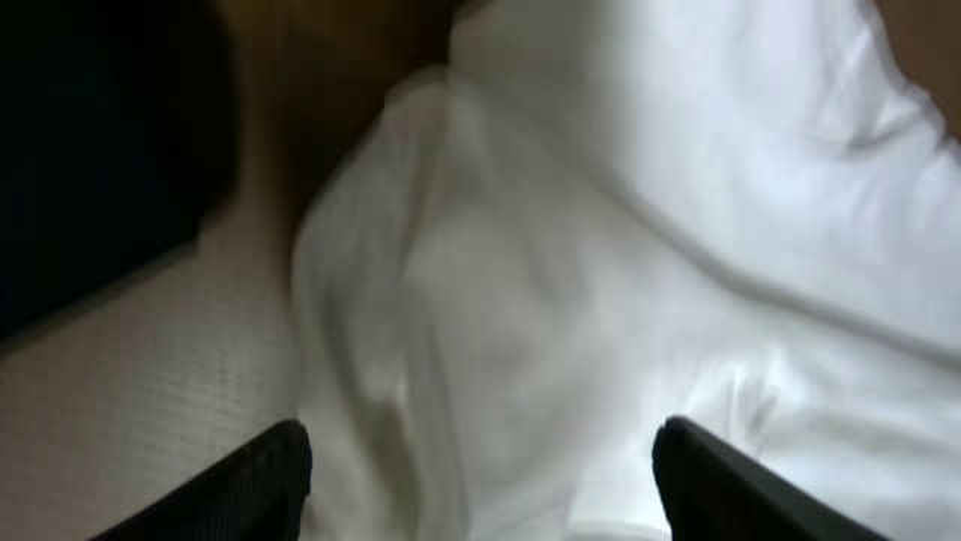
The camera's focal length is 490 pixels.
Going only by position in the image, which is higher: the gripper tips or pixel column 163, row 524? The gripper tips
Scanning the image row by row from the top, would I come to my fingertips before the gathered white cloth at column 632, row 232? No
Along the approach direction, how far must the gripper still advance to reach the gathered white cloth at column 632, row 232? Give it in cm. 11.5
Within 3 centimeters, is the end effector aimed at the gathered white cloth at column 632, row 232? No
